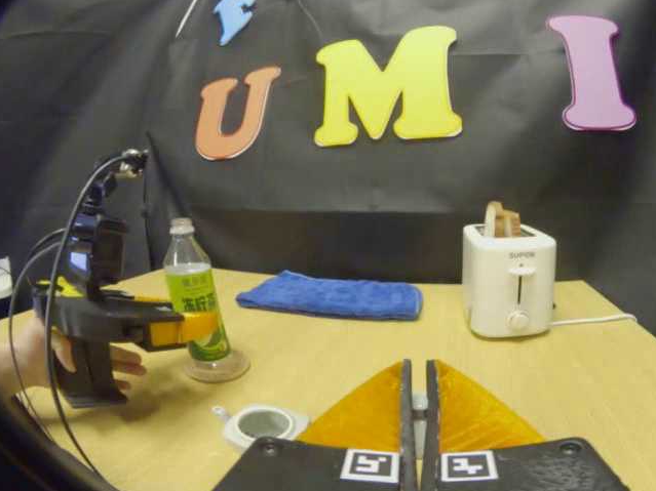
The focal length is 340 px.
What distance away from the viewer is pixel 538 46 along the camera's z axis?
1.444 ft

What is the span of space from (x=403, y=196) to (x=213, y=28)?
1.027 m

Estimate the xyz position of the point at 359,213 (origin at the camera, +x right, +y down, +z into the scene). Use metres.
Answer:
(0.070, -0.080, 0.721)

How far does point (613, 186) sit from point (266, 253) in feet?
2.737

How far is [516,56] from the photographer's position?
1.566ft

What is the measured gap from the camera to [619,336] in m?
0.314

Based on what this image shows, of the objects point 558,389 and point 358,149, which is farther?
point 358,149

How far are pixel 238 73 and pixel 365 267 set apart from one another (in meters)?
0.758

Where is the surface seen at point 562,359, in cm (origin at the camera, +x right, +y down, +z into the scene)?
(28.4, 18.0, 31.8)

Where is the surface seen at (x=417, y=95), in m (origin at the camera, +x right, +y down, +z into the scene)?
(0.175, -0.366, 0.616)

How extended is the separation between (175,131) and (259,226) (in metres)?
0.520

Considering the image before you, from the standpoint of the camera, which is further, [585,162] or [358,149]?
[358,149]

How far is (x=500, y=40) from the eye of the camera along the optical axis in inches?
19.21

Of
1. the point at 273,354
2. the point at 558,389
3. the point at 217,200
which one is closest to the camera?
the point at 558,389

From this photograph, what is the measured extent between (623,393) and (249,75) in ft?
3.702

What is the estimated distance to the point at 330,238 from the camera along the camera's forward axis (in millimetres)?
770

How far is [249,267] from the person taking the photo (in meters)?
0.900

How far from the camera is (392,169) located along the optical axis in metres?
0.675

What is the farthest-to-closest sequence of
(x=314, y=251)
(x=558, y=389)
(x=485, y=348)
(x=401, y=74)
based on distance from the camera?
(x=314, y=251)
(x=401, y=74)
(x=485, y=348)
(x=558, y=389)

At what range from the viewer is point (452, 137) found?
598mm

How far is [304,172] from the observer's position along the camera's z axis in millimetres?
776

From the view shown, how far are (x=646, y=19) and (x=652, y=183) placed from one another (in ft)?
1.454
